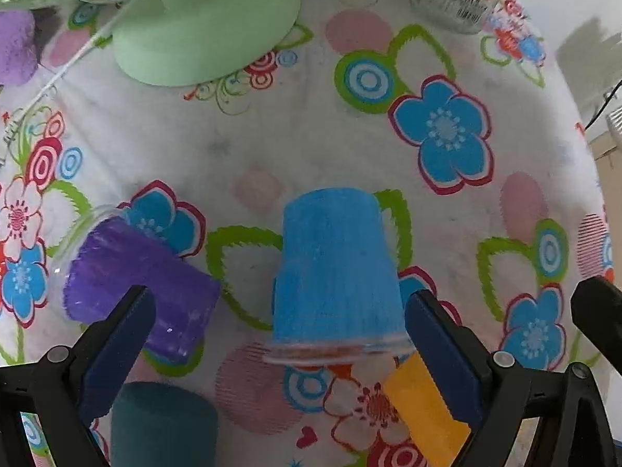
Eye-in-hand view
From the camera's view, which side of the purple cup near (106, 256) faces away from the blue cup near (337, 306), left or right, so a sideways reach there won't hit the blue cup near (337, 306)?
Left.
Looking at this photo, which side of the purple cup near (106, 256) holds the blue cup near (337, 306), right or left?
Right.
